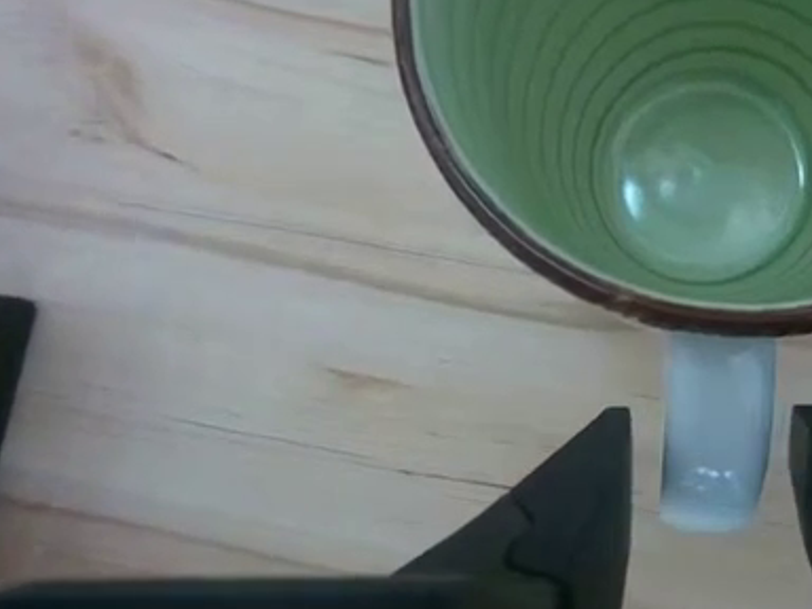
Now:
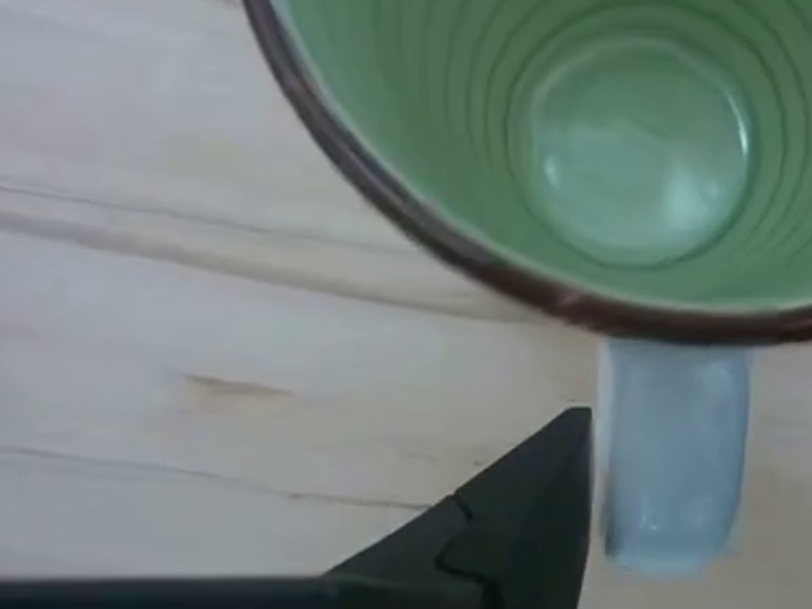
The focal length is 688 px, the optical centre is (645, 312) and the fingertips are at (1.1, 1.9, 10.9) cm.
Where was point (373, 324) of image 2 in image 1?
[476, 328]
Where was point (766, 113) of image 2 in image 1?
out of view
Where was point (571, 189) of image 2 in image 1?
[647, 215]
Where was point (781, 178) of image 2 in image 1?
out of view
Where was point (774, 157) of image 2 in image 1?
out of view
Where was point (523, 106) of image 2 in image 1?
[606, 145]
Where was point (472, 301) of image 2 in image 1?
[560, 310]
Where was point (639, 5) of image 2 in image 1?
[708, 53]
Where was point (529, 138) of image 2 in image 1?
[611, 172]
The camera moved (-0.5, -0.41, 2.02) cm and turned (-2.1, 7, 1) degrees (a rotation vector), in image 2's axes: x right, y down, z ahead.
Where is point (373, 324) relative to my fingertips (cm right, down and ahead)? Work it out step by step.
Same point in image 1: (476, 328)
Lens distortion: small, but the point shifts too little to triangulate reliably
Depth ~ 15.7 cm
Right of the camera = (x - centre x) * depth / focal length = (373 - 645) * 15.7 / 688 = -6.2 cm
Down from the camera = (y - centre y) * depth / focal length = (324 - 312) * 15.7 / 688 = 0.3 cm
Offset = (right, down, depth) - fingertips = (-6.2, 0.3, 15.7) - (1.1, 1.9, 10.9) = (-7.3, -1.6, 4.8) cm
Is that point where the fingertips would close? no
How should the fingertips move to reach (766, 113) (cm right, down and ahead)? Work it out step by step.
Same point in image 1: out of view, so can't triangulate
Depth ~ 14.8 cm
Right of the camera = (x - centre x) * depth / focal length = (766 - 645) * 14.8 / 688 = 2.6 cm
Down from the camera = (y - centre y) * depth / focal length = (113 - 312) * 14.8 / 688 = -4.3 cm
Offset = (right, down, depth) - fingertips = (2.6, -4.3, 14.8) - (1.1, 1.9, 10.9) = (1.5, -6.2, 3.9) cm
Is that point where the fingertips would close? no
